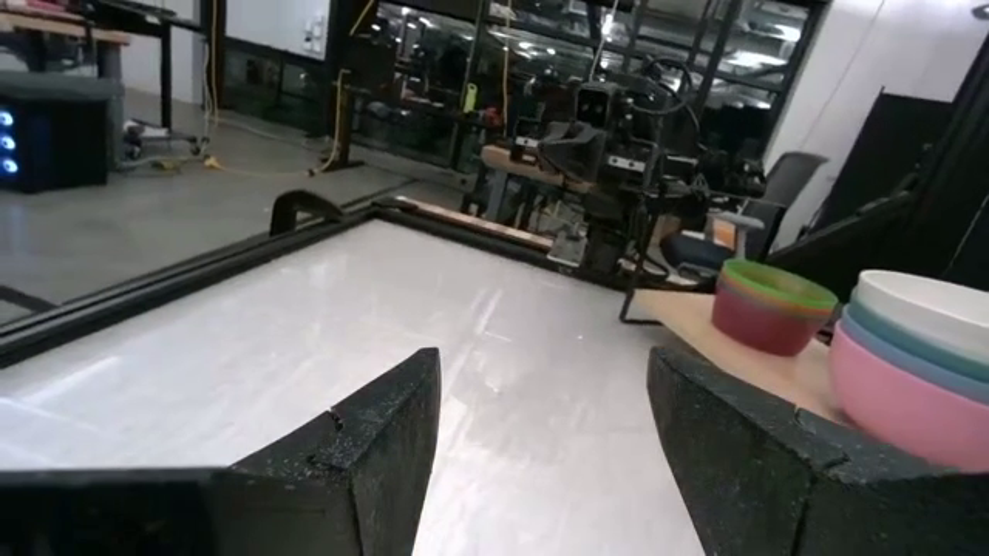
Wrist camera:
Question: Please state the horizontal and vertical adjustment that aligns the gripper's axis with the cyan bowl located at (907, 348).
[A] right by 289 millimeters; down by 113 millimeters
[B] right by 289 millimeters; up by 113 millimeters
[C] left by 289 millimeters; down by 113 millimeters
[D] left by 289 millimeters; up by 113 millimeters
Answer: [A]

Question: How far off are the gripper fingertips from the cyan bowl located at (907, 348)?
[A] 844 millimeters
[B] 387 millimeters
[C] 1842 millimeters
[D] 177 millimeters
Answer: [B]

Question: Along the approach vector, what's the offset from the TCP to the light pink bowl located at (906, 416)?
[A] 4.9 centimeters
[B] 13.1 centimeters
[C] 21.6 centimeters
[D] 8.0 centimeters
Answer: [C]

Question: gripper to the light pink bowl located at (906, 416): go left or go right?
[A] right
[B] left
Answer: [A]

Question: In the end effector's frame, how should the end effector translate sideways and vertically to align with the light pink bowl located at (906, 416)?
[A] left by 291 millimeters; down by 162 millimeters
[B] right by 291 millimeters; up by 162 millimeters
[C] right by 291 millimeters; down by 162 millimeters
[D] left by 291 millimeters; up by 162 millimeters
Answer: [C]

